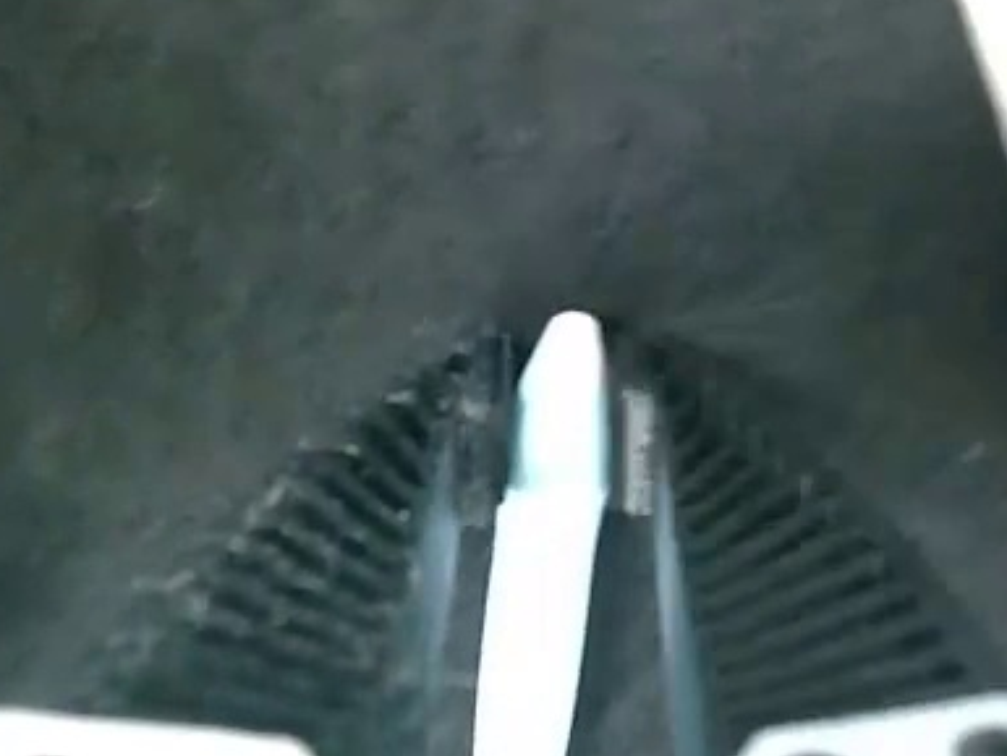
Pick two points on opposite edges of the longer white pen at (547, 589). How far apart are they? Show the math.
True size ≈ 1.1 cm
Edges: (491, 581), (589, 596)
Size in pixels = √((589 − 491)² + (596 − 581)²) = 99 px
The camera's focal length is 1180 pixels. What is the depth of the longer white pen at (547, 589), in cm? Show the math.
Depth = focal length × true size ÷ size in pixels = 1180 × 1.1 ÷ 99 = 13.1 cm
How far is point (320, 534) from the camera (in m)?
0.098
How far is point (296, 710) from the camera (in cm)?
8.3
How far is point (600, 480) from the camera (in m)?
0.125
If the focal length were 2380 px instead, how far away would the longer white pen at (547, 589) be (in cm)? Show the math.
Depth = focal length × true size ÷ size in pixels = 2380 × 1.1 ÷ 99 = 26.4 cm
